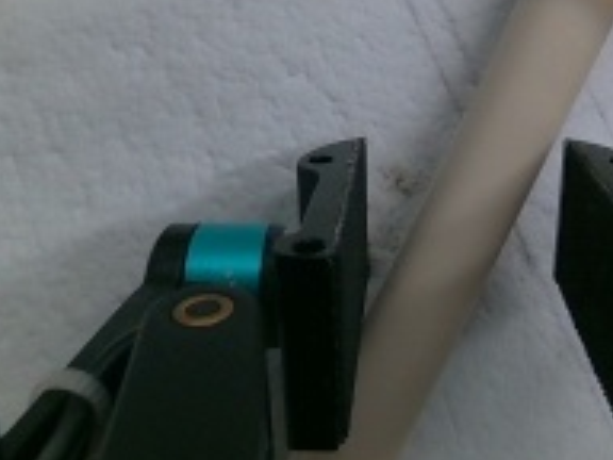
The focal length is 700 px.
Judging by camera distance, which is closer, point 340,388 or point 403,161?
point 340,388

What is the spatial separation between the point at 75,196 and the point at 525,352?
7.4cm

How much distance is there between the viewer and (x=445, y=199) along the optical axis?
9.3 cm

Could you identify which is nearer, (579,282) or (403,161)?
(579,282)

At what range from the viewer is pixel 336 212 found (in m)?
0.07

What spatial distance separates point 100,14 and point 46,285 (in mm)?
41

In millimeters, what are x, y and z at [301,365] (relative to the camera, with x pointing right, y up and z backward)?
(0, -14, -72)

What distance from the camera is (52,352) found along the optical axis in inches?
4.04

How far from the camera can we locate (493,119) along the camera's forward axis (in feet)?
0.30

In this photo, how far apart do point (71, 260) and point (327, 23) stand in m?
0.05

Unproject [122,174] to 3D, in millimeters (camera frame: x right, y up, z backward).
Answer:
(-27, 9, -106)

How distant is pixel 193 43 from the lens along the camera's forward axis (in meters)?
0.11

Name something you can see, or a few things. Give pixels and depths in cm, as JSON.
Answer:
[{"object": "wooden spoon handle", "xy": [506, 129], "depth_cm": 9.1}]

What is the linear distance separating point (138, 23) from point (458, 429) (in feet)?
0.27

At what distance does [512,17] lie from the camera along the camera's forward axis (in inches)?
3.74

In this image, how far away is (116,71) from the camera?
4.24 inches

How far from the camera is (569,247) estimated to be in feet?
0.30
